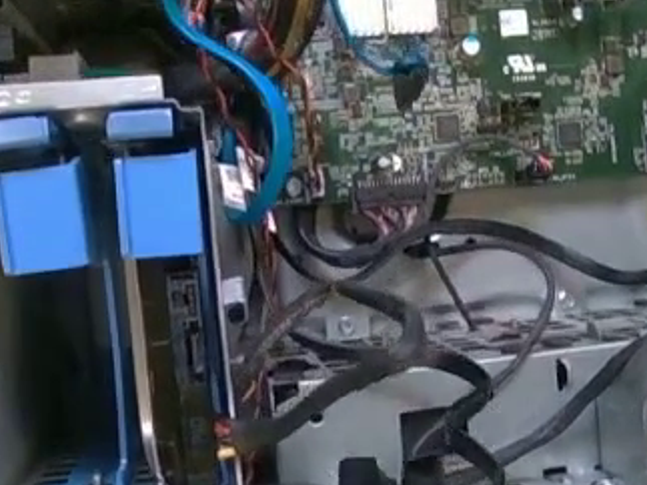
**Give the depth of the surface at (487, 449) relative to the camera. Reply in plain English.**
27.5cm or so.

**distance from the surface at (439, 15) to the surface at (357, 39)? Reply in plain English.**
Roughly 4.0cm in a straight line.

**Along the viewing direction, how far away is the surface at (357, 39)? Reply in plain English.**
Its depth is about 34.9cm.

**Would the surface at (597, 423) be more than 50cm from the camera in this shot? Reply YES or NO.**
NO

